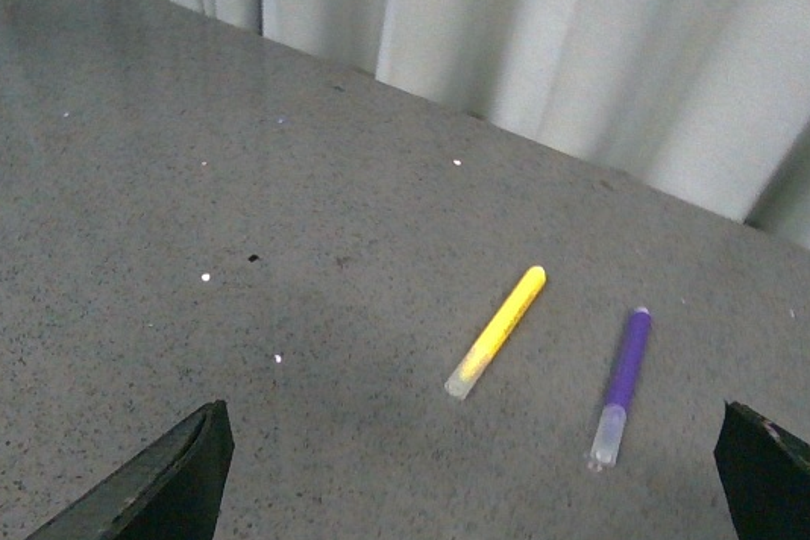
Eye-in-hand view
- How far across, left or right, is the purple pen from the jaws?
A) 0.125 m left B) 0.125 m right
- B)
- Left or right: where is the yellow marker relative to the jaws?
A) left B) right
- B)
